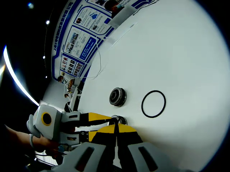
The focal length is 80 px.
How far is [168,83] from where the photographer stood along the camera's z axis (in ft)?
0.321

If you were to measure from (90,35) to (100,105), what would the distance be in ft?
7.589

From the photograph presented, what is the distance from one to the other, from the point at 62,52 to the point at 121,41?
2926 millimetres

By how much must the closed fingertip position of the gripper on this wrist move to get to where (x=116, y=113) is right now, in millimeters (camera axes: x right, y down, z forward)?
(-4, -3, 48)

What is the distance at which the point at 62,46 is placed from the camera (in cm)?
190.7

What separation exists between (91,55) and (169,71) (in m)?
2.730

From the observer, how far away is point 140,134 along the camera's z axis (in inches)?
4.06

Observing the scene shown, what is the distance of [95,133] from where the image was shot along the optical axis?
11.7cm

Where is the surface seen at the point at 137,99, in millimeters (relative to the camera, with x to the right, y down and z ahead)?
(41, 21, 139)

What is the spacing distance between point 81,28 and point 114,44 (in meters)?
2.026

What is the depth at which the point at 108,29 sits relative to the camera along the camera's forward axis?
164.8 centimetres

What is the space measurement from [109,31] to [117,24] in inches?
47.18

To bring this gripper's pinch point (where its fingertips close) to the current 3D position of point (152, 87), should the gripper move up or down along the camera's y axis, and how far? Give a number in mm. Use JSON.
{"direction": "up", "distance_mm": 63}

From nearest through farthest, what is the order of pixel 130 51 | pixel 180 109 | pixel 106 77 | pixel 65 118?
pixel 180 109
pixel 65 118
pixel 130 51
pixel 106 77

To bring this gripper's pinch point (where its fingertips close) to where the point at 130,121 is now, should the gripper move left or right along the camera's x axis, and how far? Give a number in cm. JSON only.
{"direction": "right", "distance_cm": 2.2}

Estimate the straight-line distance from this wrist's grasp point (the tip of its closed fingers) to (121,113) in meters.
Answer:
0.035

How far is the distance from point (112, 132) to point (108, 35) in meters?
2.355

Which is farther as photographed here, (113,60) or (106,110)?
(113,60)

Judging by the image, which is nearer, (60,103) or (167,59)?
(167,59)

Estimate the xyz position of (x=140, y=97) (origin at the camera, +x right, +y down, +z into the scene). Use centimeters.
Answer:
(4.4, 1.6, 13.7)

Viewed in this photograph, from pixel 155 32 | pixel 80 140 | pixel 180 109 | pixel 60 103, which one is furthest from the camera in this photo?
pixel 60 103

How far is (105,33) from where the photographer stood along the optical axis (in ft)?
5.719

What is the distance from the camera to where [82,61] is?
102.18 inches

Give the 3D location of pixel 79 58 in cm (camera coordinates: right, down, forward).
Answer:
(-139.4, -113.0, 245.8)

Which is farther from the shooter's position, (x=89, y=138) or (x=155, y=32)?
(x=155, y=32)

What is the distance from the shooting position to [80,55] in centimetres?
233.8

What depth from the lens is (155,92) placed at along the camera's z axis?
0.113 m
